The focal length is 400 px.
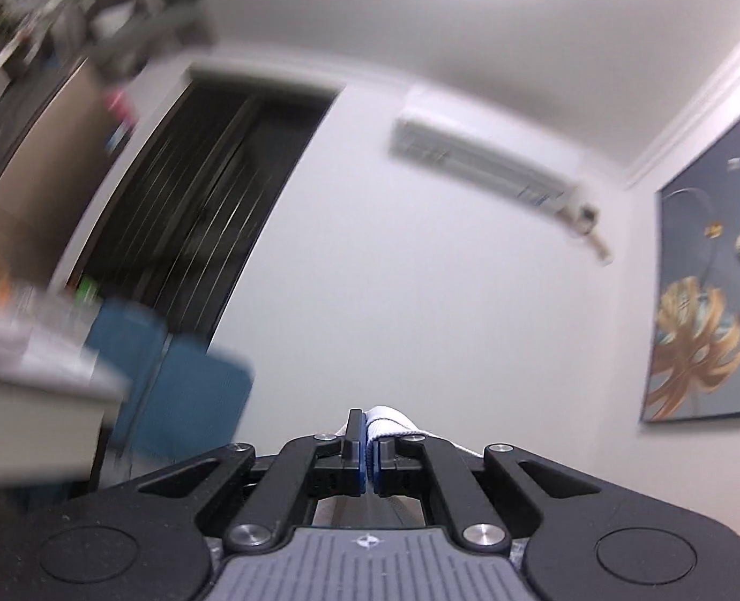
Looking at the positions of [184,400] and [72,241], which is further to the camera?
[72,241]

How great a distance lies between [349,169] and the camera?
1698 millimetres

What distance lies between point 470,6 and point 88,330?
205.3cm

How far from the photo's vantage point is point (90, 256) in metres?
1.634

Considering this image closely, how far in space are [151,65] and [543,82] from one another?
7.445 feet

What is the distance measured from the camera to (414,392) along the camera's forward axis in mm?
1408

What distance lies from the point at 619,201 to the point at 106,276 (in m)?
2.554

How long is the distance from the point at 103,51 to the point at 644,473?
3197 millimetres

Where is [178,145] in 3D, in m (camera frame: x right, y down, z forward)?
(-1.021, -0.846, 1.859)

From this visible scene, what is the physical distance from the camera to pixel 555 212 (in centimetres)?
168.8

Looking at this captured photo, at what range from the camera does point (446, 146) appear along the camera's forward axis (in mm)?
1623

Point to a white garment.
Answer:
(391,428)

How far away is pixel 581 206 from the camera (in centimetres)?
170.7

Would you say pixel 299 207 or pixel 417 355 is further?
pixel 299 207

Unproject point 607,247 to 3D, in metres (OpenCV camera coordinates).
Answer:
(1.118, -0.265, 1.644)

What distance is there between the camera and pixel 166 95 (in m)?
1.848

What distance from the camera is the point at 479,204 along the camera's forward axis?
5.498 feet

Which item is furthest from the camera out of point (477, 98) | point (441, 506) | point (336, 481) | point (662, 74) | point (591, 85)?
point (477, 98)
